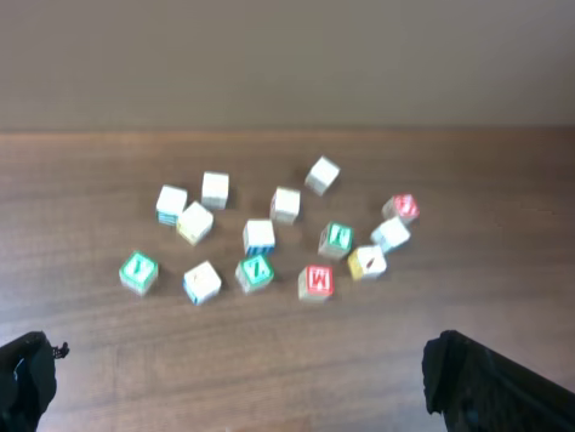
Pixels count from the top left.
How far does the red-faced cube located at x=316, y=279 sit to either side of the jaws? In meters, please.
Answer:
right 0.078m
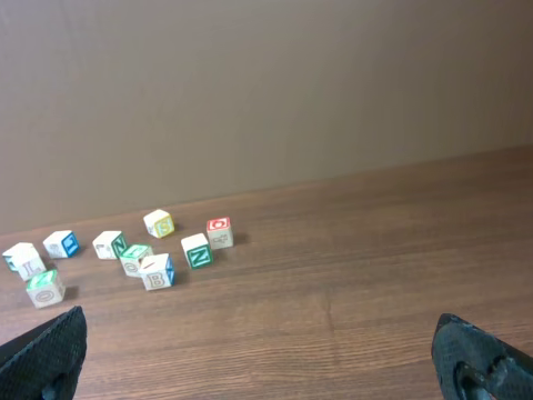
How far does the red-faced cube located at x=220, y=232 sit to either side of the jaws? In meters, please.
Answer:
left 0.054m
